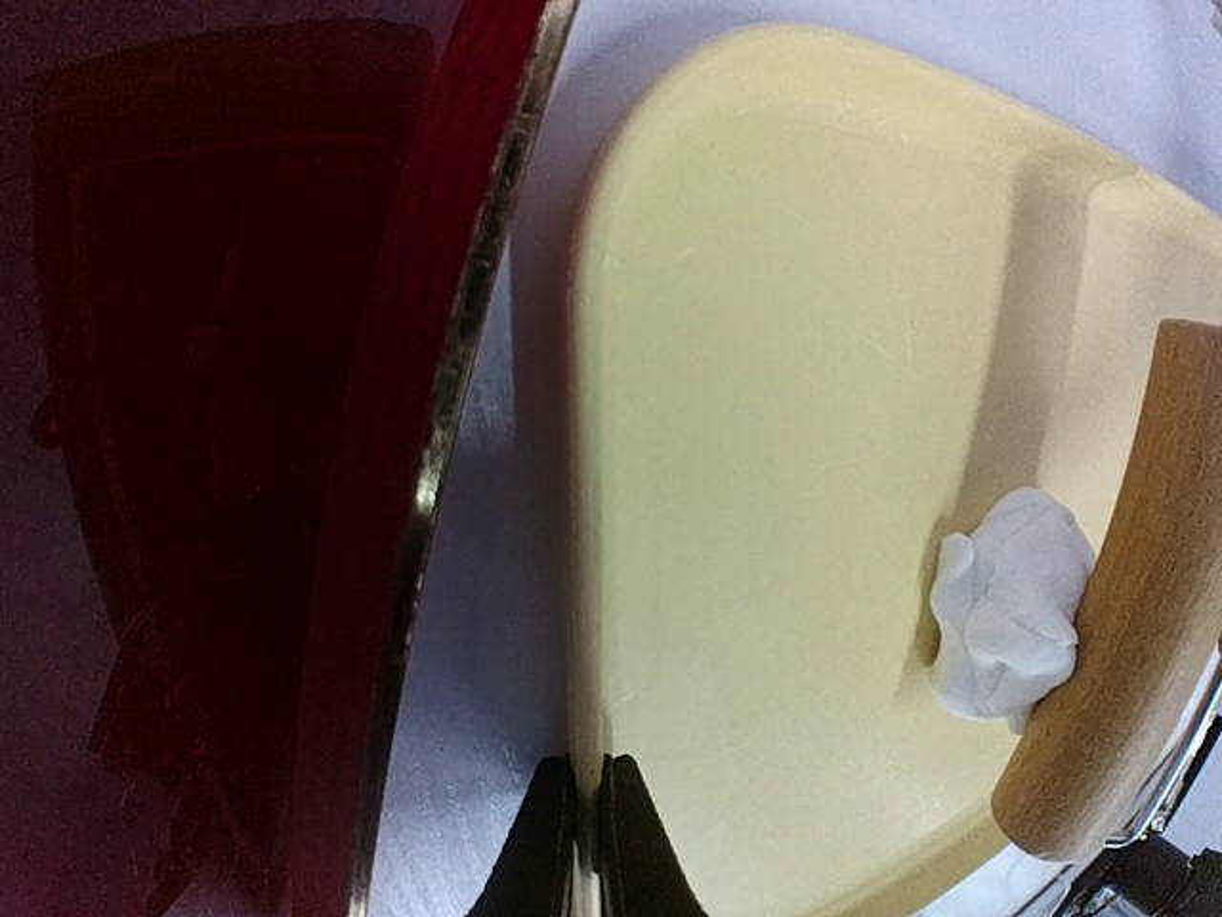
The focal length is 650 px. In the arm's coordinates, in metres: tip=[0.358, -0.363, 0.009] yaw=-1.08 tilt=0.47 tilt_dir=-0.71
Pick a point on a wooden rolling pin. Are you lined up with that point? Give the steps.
Wooden rolling pin: at (1096, 736)
Spot straight below the gripper: (588, 762)
Error right in the image ≈ 0.086 m
Error up in the image ≈ -0.004 m
Image right, in the arm's axes = (cos(yaw), sin(yaw)) = (cos(-1.08), sin(-1.08)) = (0.471, -0.882)
Image up, in the arm's axes = (-sin(yaw), cos(yaw)) = (0.882, 0.471)
Move = error right · image right + error up · image up = 0.086 · (0.471, -0.882) + (-0.004) · (0.882, 0.471) = (0.037, -0.078) m
Target = tip + move = (0.358, -0.363) + (0.037, -0.078) = (0.395, -0.441) m
Length of the move = √(0.037² + (-0.078)²) = 0.086 m
Lined up (within 0.02 m)? 0.086 ≥ 0.02, so no
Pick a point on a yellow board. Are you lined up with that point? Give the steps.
Yellow board: at (871, 291)
Spot straight below the gripper: (588, 762)
Error right in the image ≈ 0.048 m
Error up in the image ≈ 0.073 m
Image right, in the arm's axes = (cos(yaw), sin(yaw)) = (cos(-1.08), sin(-1.08)) = (0.471, -0.882)
Image up, in the arm's axes = (-sin(yaw), cos(yaw)) = (0.882, 0.471)
Move = error right · image right + error up · image up = 0.048 · (0.471, -0.882) + 0.073 · (0.882, 0.471) = (0.087, -0.008) m
Target = tip + move = (0.358, -0.363) + (0.087, -0.008) = (0.445, -0.371) m
Length of the move = √(0.087² + (-0.008)²) = 0.087 m
Lined up (within 0.02 m)? 0.087 ≥ 0.02, so no
